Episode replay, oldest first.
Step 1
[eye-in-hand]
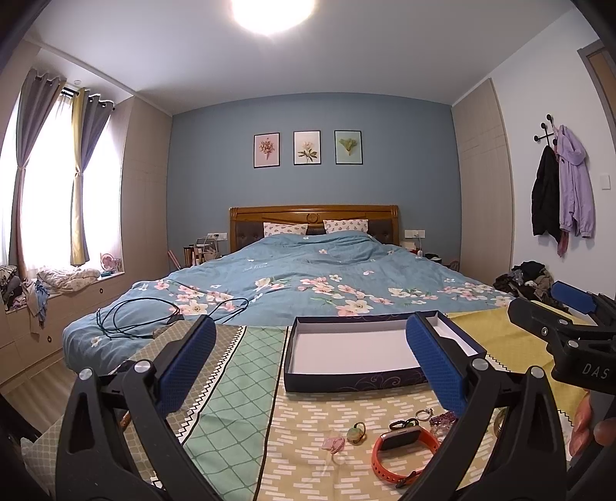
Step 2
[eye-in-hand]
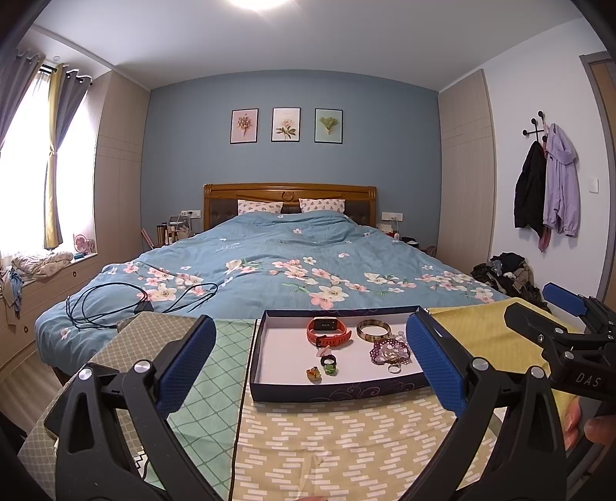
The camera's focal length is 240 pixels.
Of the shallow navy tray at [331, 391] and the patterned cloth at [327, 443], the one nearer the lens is the patterned cloth.
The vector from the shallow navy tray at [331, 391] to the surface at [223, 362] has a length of 16.3 centimeters.
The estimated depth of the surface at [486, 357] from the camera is 28.1 centimeters.
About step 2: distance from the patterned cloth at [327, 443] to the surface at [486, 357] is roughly 29.2 centimeters
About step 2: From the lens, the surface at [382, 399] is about 23.9 centimeters away.
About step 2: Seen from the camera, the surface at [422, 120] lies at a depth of 231.6 centimeters.
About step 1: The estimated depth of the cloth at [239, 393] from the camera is 25.7 centimeters.
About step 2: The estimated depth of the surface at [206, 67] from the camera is 185.3 centimeters.
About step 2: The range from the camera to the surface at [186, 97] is 210.8 centimeters.
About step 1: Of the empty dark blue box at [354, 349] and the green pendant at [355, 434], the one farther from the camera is the empty dark blue box.
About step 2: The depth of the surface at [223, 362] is 29.8 centimeters.
